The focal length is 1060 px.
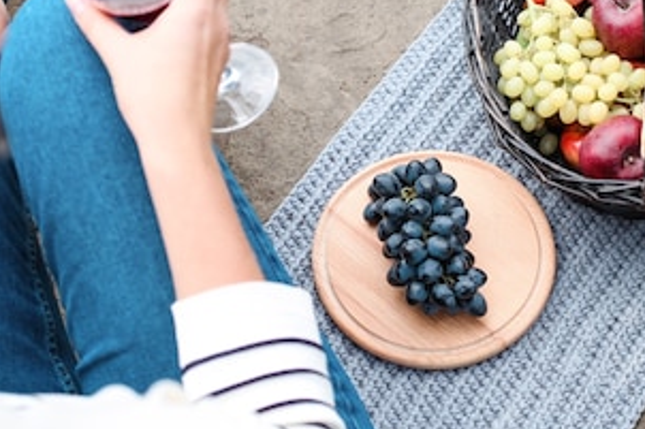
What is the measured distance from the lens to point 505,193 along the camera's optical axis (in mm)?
1455

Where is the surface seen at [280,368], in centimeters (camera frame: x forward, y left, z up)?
(85, 3, -12)

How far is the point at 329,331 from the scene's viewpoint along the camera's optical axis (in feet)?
4.74

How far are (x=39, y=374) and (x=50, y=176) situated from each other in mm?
193

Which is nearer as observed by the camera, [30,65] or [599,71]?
[30,65]

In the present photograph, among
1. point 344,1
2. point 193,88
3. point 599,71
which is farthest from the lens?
point 344,1

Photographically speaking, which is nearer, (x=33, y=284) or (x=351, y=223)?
(x=33, y=284)

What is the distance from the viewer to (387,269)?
1.42m

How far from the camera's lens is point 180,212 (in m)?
0.93

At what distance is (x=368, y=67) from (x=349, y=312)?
17.1 inches

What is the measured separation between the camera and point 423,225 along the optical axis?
53.3 inches

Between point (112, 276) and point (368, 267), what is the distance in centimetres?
50

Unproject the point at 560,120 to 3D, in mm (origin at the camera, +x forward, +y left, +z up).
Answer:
(1363, -311, 123)

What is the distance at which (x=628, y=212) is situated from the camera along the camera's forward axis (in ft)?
4.26

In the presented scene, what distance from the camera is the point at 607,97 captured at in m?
1.31

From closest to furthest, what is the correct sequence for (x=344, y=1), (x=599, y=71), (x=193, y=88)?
(x=193, y=88), (x=599, y=71), (x=344, y=1)

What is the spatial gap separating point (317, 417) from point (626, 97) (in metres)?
0.70

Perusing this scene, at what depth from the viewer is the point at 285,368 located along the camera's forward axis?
0.85 m

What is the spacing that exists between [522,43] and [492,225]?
0.81ft

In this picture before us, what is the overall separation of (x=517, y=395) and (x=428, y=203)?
0.29m

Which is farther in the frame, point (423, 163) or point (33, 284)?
point (423, 163)

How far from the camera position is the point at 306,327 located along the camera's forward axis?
2.88ft

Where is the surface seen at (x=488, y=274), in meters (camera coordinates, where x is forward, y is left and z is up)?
(1.41, -0.22, -0.08)
